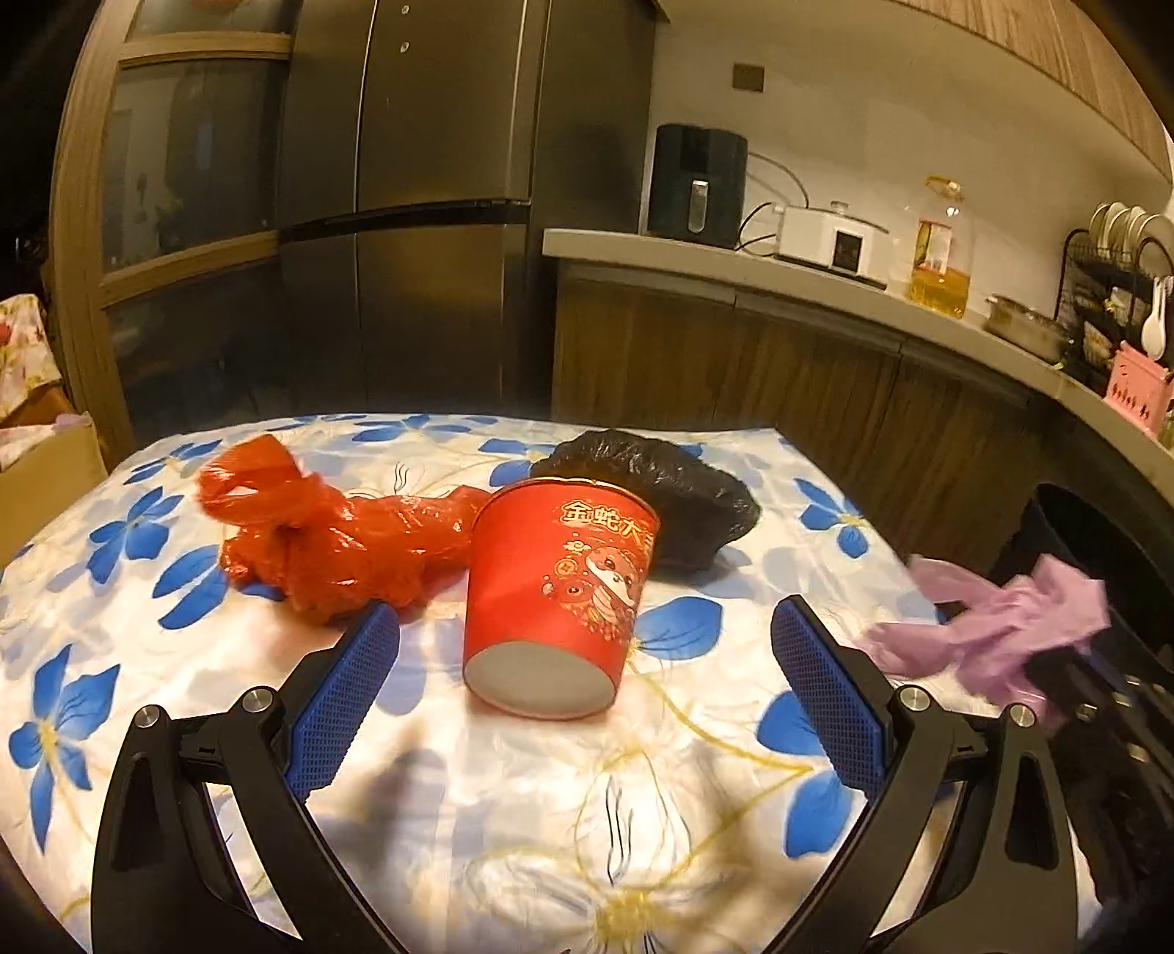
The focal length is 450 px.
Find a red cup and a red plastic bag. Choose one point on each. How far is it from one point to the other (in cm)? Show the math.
Red cup: at (560, 555), depth ≈ 15.3 cm
Red plastic bag: at (336, 551), depth ≈ 15.2 cm
Difference in the image plane ≈ 8.6 cm
Depth difference = 15.3 − 15.2 = 0.1 cm
Total distance = √(difference in the image plane² + depth difference²) = √(8.6² + 0.1²) = 8.6 cm
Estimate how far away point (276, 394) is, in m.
1.044
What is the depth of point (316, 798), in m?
0.106
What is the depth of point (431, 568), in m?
0.184
